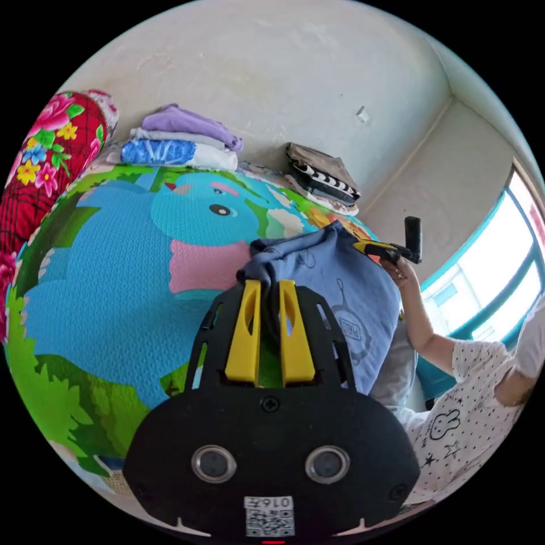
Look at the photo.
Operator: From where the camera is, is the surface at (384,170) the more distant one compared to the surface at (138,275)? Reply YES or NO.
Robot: YES
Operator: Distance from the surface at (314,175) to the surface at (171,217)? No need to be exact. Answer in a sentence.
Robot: The 3D distance between the surface at (171,217) and the surface at (314,175) comes to 67 cm.
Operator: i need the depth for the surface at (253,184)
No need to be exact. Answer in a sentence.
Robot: The camera is separated from the surface at (253,184) by 55 cm.
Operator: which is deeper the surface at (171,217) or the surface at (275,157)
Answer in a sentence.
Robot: Comparing the surface at (171,217) with the surface at (275,157), the object at greater depth is the surface at (275,157).
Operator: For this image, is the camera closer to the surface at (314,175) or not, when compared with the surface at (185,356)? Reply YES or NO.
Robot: NO
